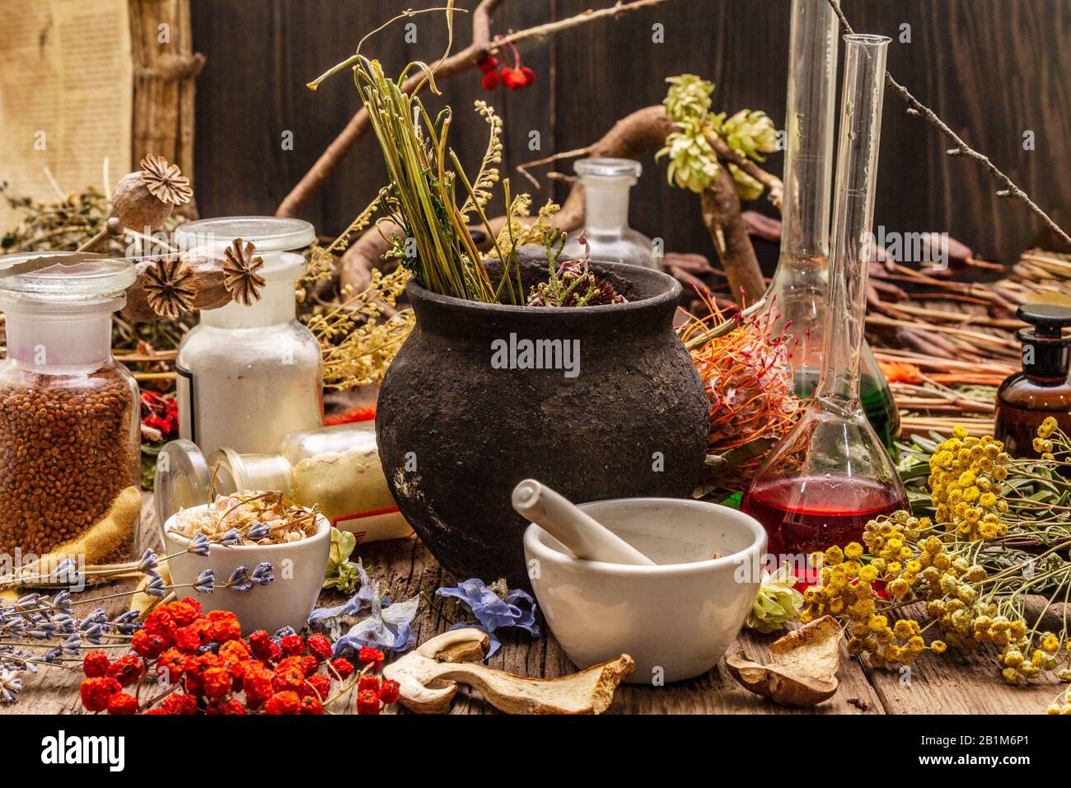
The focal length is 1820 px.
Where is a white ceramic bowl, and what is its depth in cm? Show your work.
Position in the image: (657, 595)
Opposite edges: (540, 606), (760, 567)
Apparent size = sqrt((760 - 540)**2 + (606 - 567)**2) = 223 px
Real size ~ 8.9 cm
Depth = focal length * real size / apparent size = 1820 * 8.9 / 223 = 72.6 cm
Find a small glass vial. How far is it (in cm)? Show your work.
Position in the image: (292, 473)
Opposite edges: (157, 469), (385, 484)
Apparent size = sqrt((385 - 157)**2 + (484 - 469)**2) = 228 px
Real size ~ 10.8 cm
Depth = focal length * real size / apparent size = 1820 * 10.8 / 228 = 86.2 cm
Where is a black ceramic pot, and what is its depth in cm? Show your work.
Position in the image: (536, 414)
Opposite edges: (385, 471), (688, 353)
Apparent size = sqrt((688 - 385)**2 + (471 - 353)**2) = 325 px
Real size ~ 13.8 cm
Depth = focal length * real size / apparent size = 1820 * 13.8 / 325 = 77.3 cm
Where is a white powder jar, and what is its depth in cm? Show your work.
Position in the image: (250, 348)
Opposite edges: (241, 450), (260, 217)
Apparent size = sqrt((260 - 241)**2 + (450 - 217)**2) = 234 px
Real size ~ 11.5 cm
Depth = focal length * real size / apparent size = 1820 * 11.5 / 234 = 89.4 cm
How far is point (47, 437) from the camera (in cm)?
80.3
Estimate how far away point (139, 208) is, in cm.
85.1
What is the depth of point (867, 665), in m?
0.76
